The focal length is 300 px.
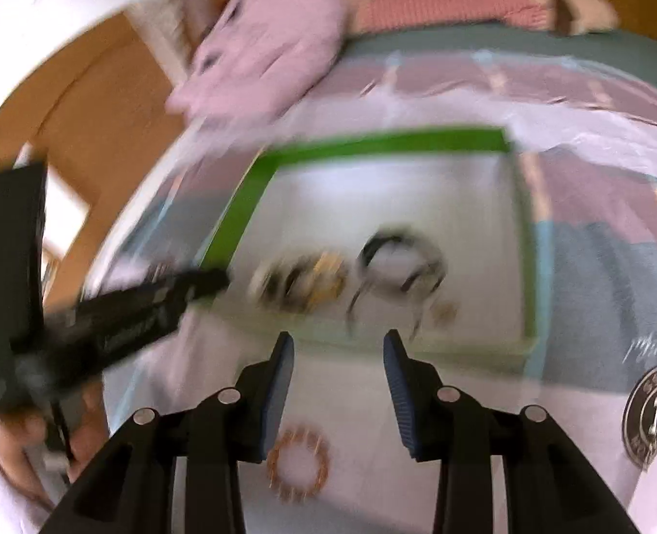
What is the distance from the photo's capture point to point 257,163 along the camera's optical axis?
0.330m

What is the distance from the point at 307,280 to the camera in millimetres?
272

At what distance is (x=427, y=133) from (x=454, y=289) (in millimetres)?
147

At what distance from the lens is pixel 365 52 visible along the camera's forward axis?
62.0 centimetres

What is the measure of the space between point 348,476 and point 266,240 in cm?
26.9

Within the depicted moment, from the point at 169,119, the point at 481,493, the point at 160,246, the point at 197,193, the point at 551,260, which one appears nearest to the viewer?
the point at 481,493

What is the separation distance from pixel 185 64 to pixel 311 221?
70.5 centimetres

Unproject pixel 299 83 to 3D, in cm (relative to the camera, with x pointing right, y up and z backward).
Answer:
(-6.4, 38.5, -54.2)

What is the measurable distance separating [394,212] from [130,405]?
0.406 metres

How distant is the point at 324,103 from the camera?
510mm

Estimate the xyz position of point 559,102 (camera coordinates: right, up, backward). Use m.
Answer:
(0.353, 0.255, -0.302)

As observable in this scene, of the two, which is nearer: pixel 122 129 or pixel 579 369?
pixel 579 369

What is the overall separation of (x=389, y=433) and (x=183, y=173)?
0.622 metres

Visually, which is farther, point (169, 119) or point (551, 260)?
point (169, 119)

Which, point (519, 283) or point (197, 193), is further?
point (197, 193)

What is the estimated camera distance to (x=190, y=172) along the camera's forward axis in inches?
21.89

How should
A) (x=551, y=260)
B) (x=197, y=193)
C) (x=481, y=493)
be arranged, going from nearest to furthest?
(x=481, y=493) < (x=551, y=260) < (x=197, y=193)

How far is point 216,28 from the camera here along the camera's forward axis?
1.859 ft

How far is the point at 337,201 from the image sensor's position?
0.343m

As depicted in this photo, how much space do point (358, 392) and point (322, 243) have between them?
159mm

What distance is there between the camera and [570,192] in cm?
22.5

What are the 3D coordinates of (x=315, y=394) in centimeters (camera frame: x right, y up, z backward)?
(-1.1, -10.6, -23.3)

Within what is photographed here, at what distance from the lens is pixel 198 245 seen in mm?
406
